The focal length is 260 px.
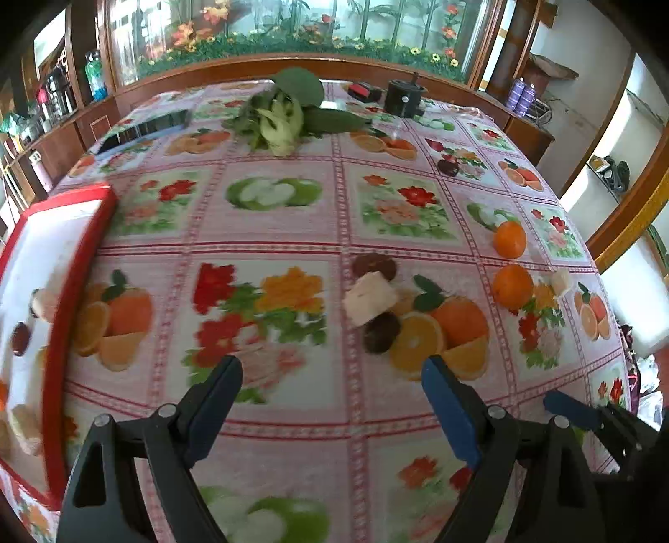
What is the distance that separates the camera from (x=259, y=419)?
0.404ft

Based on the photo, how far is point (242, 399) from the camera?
0.419 ft

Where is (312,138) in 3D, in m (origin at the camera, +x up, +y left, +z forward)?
(0.177, 0.022, 0.268)

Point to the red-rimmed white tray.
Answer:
(69,292)

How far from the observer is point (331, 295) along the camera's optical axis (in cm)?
16.7

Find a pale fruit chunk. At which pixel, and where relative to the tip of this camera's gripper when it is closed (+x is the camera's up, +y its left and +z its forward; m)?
(371, 298), offset (0.029, -0.023, 0.009)

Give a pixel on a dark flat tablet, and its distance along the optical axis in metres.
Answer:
(144, 129), 0.264 metres

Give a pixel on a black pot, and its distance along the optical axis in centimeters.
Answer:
(403, 96), 32.1 centimeters

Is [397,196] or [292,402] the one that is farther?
[397,196]

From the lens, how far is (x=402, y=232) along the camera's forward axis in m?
0.20

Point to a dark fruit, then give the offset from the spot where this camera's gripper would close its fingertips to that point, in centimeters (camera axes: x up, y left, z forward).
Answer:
(447, 166), offset (17.8, -13.8, 12.8)

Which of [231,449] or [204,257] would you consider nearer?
[231,449]

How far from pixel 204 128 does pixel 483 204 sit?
1.237 feet

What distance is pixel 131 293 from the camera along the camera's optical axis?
0.15 meters

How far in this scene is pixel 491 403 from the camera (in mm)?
139

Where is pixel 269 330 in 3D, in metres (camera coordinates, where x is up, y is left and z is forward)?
(-0.026, 0.037, 0.150)

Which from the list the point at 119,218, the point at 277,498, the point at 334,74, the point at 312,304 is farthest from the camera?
the point at 334,74

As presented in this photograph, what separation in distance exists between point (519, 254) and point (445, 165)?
0.452ft

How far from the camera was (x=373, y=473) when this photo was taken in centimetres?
11.4

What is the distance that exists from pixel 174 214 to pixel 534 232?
395mm

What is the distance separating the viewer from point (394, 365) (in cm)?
14.8

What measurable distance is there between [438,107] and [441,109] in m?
0.01
